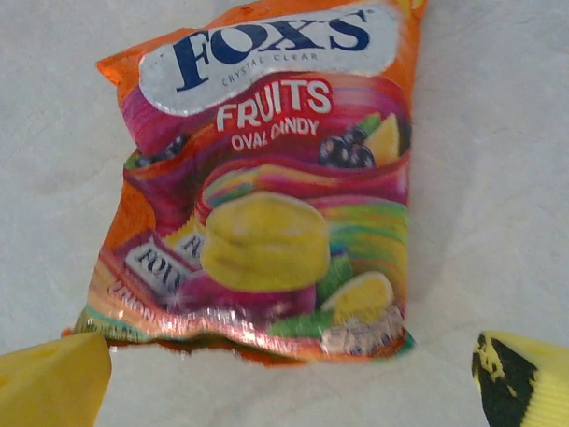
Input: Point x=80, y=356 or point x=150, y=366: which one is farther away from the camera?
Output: point x=150, y=366
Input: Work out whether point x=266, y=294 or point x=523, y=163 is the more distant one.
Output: point x=523, y=163
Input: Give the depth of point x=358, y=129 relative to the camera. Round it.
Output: roughly 12cm
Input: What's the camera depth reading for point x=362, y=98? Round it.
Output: roughly 12cm
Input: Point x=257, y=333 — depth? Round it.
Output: roughly 12cm
